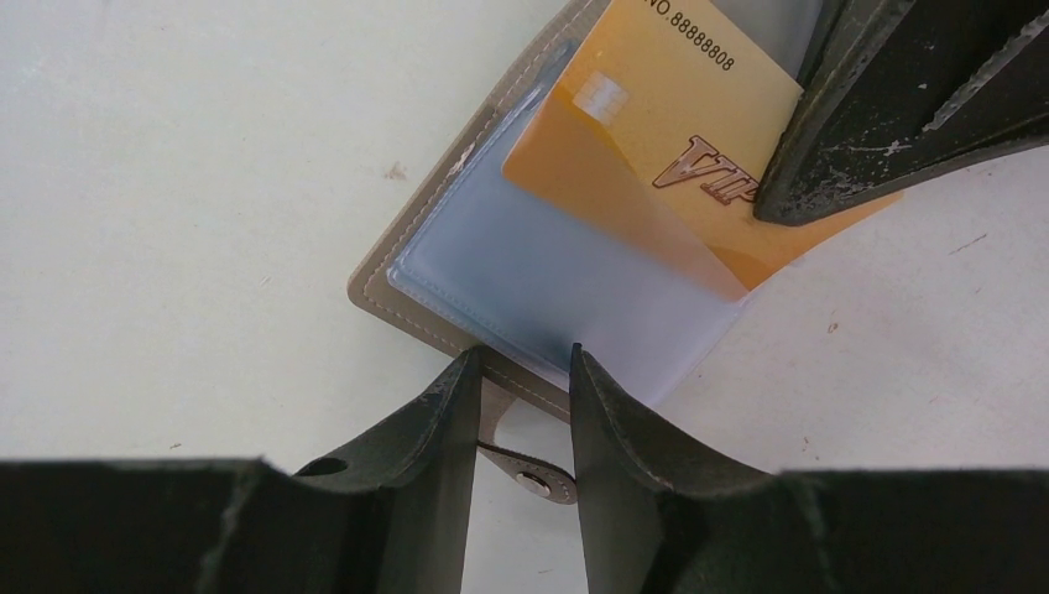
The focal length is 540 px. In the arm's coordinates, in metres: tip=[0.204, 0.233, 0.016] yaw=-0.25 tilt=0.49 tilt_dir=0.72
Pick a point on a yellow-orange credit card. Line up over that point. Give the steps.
Yellow-orange credit card: at (646, 147)
Going straight down, the gripper lands at: (523, 357)
Offset right in the picture ≈ 0.025 m
Offset up in the picture ≈ 0.059 m
Picture right, in the arm's axes = (cos(yaw), sin(yaw)) = (cos(-0.25), sin(-0.25)) = (0.969, -0.247)
Picture up, in the arm's axes = (-sin(yaw), cos(yaw)) = (0.247, 0.969)
Move = offset right × picture right + offset up × picture up = 0.025 × (0.969, -0.247) + 0.059 × (0.247, 0.969) = (0.039, 0.051) m
Target = tip + move = (0.204, 0.233) + (0.039, 0.051) = (0.243, 0.284) m
Distance to move = √(0.039² + 0.051²) = 0.064 m
Lined up already (within 0.02 m)? 0.064 ≥ 0.02, so no
